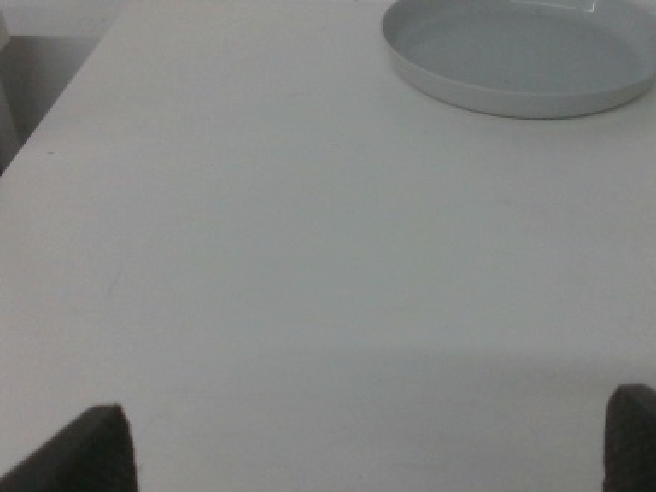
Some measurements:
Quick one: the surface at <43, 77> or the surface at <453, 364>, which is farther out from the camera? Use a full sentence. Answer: Of the pair the surface at <453, 364> and the surface at <43, 77>, the one farther out is the surface at <43, 77>.
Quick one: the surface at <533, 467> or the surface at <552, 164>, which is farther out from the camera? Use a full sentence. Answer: Of the pair the surface at <552, 164> and the surface at <533, 467>, the one farther out is the surface at <552, 164>.
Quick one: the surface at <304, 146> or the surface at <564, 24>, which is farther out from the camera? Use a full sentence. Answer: Of the pair the surface at <564, 24> and the surface at <304, 146>, the one farther out is the surface at <564, 24>.
